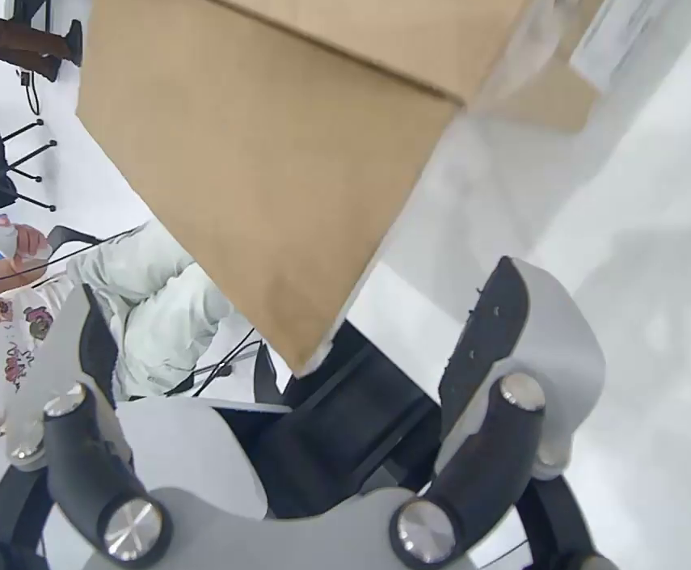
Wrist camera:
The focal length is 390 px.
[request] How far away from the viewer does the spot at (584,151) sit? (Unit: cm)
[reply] Approximately 23.3cm.
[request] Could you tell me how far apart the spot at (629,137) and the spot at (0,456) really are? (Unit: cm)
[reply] My estimate is 46.2cm.
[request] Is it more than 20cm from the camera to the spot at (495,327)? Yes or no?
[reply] No
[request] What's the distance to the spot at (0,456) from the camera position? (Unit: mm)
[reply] That's 249mm.
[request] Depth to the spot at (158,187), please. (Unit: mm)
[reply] That's 215mm.
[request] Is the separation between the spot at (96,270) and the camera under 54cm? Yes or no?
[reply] No
